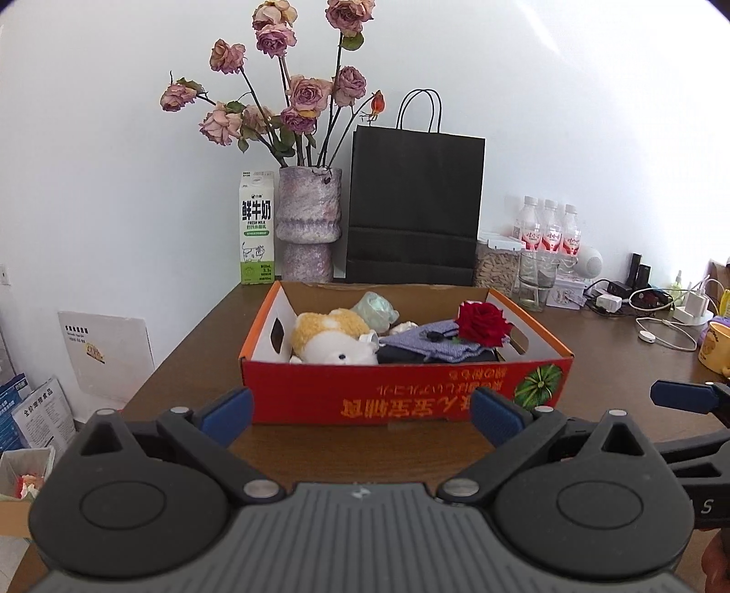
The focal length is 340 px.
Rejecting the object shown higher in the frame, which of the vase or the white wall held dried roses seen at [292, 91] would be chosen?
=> the vase
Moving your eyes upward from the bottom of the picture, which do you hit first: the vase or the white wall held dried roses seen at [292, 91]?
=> the vase
